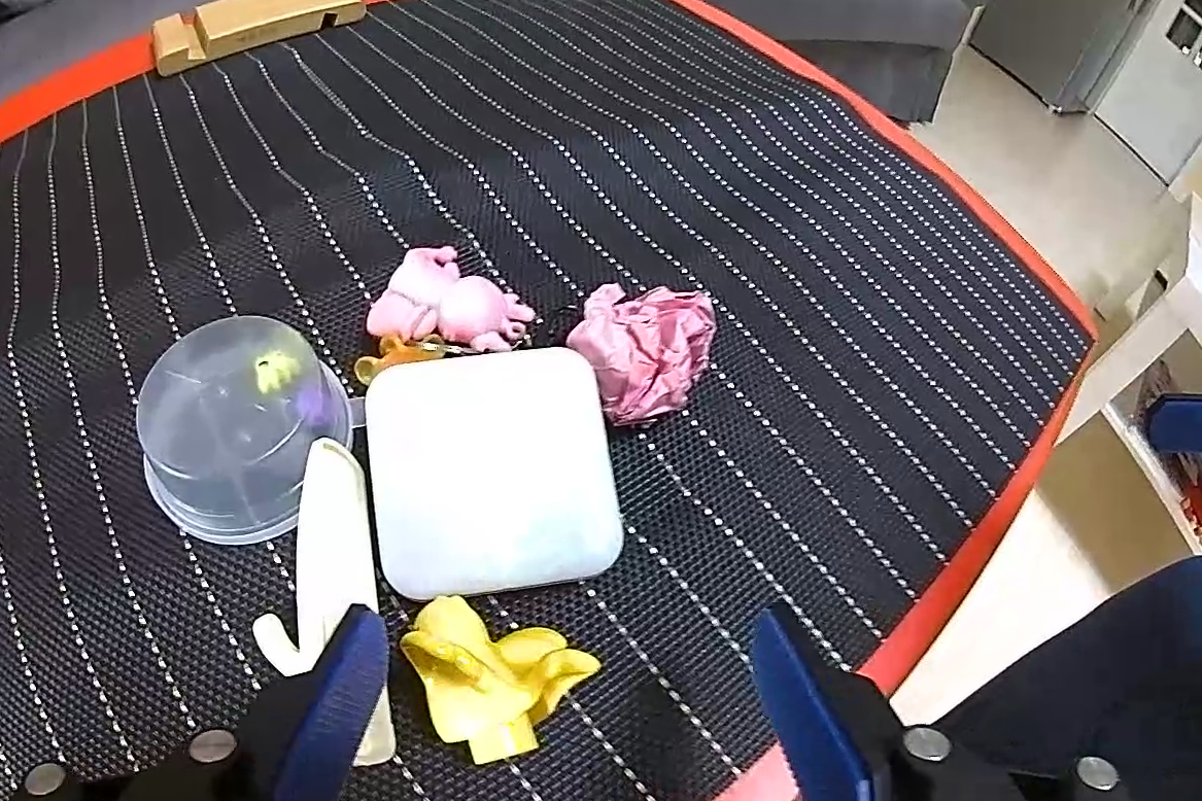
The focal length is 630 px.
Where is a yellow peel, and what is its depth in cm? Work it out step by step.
Position in the image: (492, 680)
Endpoints: (412, 625), (545, 717)
Span in pixels = sqrt((545 - 412)^2 + (717 - 625)^2) = 162 px
Real span ≈ 3.3 cm
Distance from the camera = focal length * real span / span in pixels = 630 * 3.3 / 162 = 12.8 cm
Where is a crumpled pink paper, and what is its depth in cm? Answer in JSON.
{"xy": [647, 355], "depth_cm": 15.7}
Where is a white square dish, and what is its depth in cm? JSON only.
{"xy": [492, 474], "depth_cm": 14.2}
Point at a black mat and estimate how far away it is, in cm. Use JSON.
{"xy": [770, 175], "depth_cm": 26.2}
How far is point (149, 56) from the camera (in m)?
0.26
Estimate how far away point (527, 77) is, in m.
0.28
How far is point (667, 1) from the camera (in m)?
0.38
